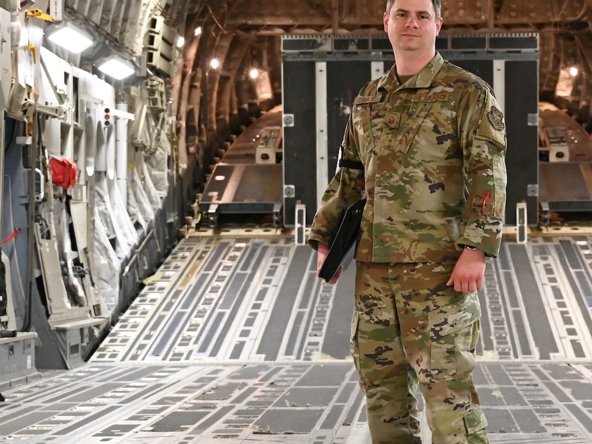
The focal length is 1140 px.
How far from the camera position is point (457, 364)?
172 inches

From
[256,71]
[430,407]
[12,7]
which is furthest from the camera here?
[256,71]

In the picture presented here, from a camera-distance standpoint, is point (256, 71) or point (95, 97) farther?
point (256, 71)

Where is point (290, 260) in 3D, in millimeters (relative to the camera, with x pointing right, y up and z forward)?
(-73, -540, 16133)

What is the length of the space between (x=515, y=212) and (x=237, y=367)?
608 cm

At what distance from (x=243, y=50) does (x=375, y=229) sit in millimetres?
16315

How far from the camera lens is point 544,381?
10398 mm

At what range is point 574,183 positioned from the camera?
58.7 feet

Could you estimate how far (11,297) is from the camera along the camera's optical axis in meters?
11.2

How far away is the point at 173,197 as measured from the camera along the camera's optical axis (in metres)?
17.5

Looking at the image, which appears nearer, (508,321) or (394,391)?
(394,391)

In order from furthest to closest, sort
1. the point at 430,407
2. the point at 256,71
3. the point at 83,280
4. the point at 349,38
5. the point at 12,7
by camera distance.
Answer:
the point at 256,71 → the point at 349,38 → the point at 83,280 → the point at 12,7 → the point at 430,407

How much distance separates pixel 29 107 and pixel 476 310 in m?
7.99

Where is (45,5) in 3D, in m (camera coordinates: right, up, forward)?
(-2.54, 2.21, 11.87)

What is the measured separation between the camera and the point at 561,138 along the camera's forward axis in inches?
751

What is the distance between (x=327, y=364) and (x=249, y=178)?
22.2 ft

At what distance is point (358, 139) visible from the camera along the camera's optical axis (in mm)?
4813

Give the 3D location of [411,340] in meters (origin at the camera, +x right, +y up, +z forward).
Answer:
(0.45, -0.46, 4.46)

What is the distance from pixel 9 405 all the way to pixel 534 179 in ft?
31.5

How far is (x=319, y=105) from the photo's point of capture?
668 inches

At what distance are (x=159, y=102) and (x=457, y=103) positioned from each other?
1293 centimetres

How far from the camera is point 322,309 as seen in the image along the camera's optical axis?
14.4m
